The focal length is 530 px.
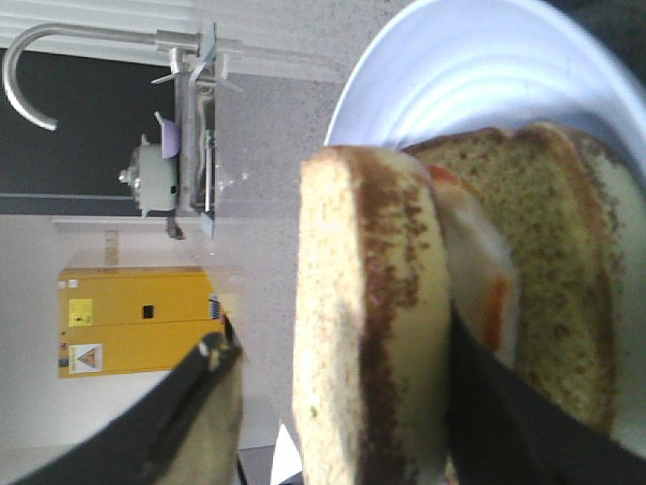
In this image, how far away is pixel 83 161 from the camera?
1.90 m

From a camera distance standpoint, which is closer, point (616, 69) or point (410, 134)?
point (616, 69)

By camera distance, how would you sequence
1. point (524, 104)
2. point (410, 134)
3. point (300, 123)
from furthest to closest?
1. point (300, 123)
2. point (410, 134)
3. point (524, 104)

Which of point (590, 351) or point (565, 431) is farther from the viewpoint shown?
point (590, 351)

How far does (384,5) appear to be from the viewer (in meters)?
0.27

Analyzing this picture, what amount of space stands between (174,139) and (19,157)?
0.55 meters

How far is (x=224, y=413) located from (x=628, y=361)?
0.08 meters

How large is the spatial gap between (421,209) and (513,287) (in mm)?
40

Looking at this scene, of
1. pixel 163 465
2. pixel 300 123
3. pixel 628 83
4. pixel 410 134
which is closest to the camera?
pixel 163 465

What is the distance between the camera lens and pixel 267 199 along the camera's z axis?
0.52 m

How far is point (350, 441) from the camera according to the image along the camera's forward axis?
0.341 feet

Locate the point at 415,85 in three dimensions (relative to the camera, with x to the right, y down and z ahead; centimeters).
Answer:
(3.5, -6.0, 20.1)

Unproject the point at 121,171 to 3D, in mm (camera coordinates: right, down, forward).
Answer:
(-728, -257, 1917)

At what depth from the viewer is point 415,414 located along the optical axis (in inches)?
3.94

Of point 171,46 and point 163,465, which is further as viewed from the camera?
point 171,46

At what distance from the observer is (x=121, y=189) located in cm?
194.5

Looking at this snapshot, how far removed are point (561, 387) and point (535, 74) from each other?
0.291ft

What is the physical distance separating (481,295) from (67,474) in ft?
0.32

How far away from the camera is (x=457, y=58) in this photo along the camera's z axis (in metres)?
0.17

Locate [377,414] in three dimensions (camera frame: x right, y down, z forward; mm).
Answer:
(10, 32, 99)

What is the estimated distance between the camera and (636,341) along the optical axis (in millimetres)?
110

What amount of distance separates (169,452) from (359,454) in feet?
0.13

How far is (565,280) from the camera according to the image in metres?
0.12
